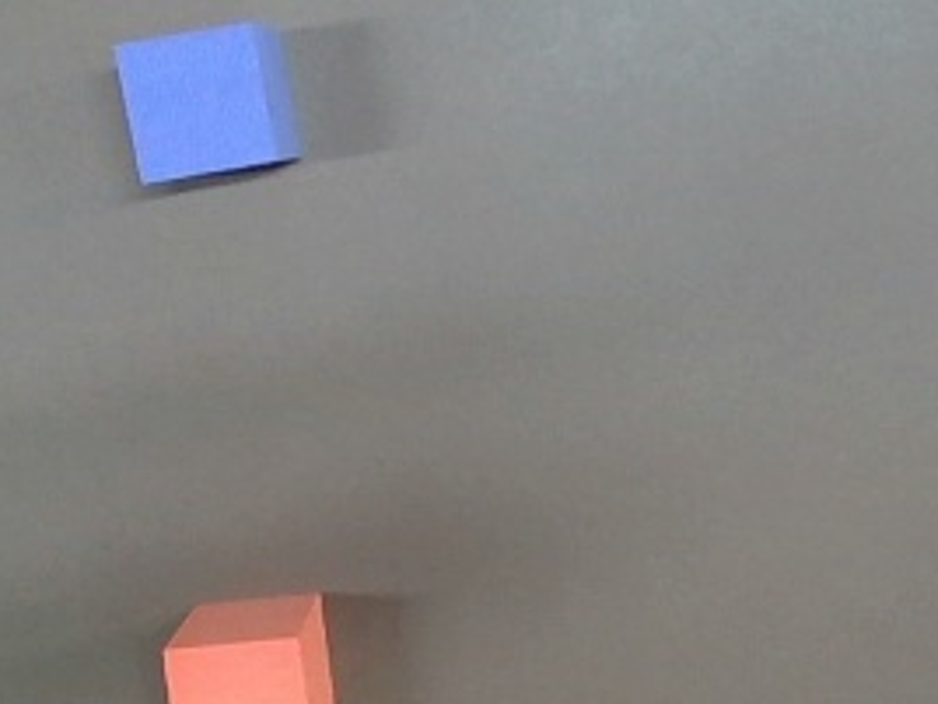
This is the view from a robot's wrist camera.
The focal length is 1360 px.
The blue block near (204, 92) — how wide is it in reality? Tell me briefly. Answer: A grasp on the blue block near (204, 92) requires a jaw opening of about 6.8cm.
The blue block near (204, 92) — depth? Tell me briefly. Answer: Along the camera's viewing axis, the blue block near (204, 92) is 57.4cm out.
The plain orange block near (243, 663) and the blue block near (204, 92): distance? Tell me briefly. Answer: The plain orange block near (243, 663) and the blue block near (204, 92) are 25.3cm apart.
